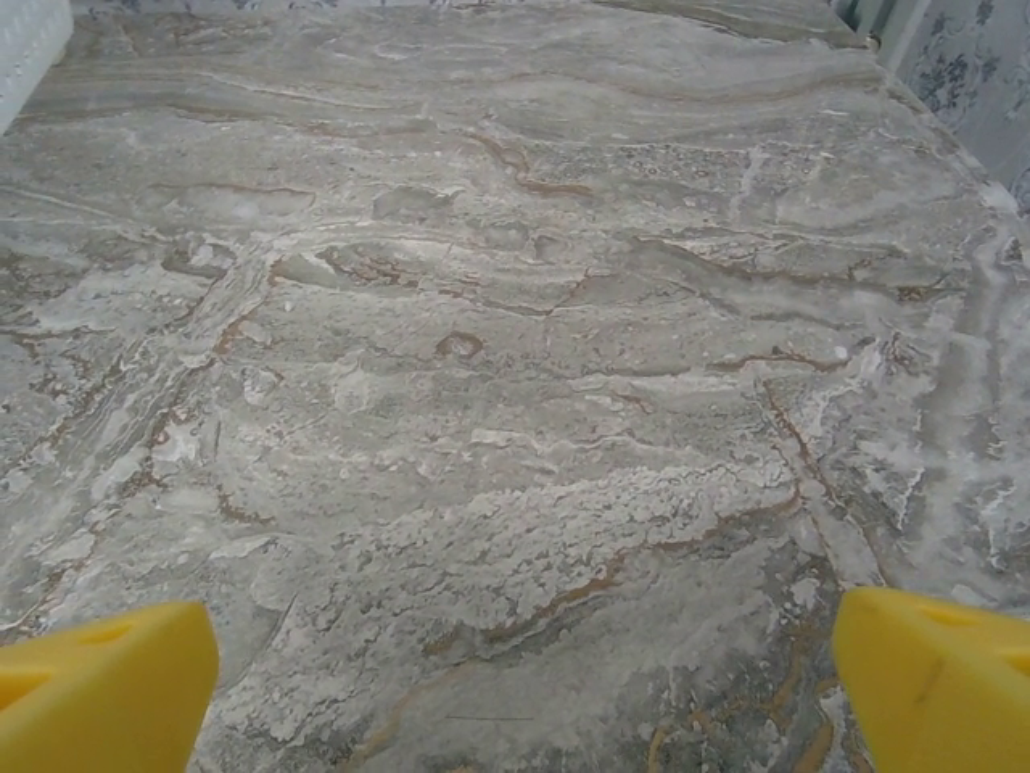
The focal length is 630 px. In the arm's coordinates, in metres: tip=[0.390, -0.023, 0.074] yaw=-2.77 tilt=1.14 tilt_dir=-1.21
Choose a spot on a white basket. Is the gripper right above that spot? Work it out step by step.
White basket: pixel (41, 36)
Going straight down, the gripper lands at: (519, 716)
Error right in the picture ≈ -0.213 m
Error up in the picture ≈ 0.273 m
Picture right, in the arm's axes = (cos(yaw), sin(yaw)) = (cos(-2.77), sin(-2.77)) = (-0.932, -0.363)
Picture up, in the arm's axes = (-sin(yaw), cos(yaw)) = (0.363, -0.932)
Move = error right × picture right + error up × picture up = -0.213 × (-0.932, -0.363) + 0.273 × (0.363, -0.932) = (0.298, -0.177) m
Target = tip + move = (0.390, -0.023) + (0.298, -0.177) = (0.688, -0.200) m
Length of the move = √(0.298² + (-0.177)²) = 0.347 m
Lined up (within 0.02 m)? 0.347 ≥ 0.02, so no
